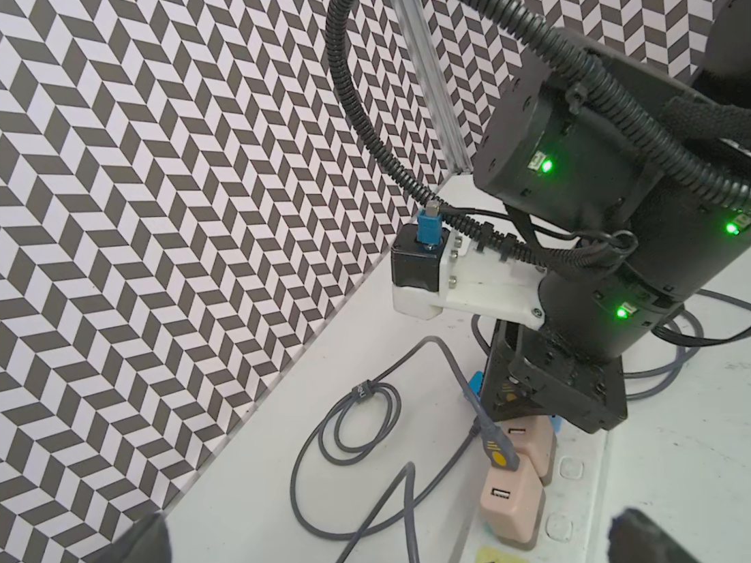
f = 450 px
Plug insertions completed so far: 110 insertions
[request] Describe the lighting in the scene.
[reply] Bright and fairly even
[request] sideways move needed to align with the pink adapters seen at [512, 506] in cm? Answer in JSON. Count right as positive.
[reply] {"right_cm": 9.2}
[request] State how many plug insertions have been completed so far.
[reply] 110 insertions
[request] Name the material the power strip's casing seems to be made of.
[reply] White plastic
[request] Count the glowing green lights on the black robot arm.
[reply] There are three glowing green lights on the arm.
[request] How much does the wrist need to advance for the fingertips to be even with the pink adapters seen at [512, 506] in cm? Answer in JSON.
[reply] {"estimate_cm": 13.6}
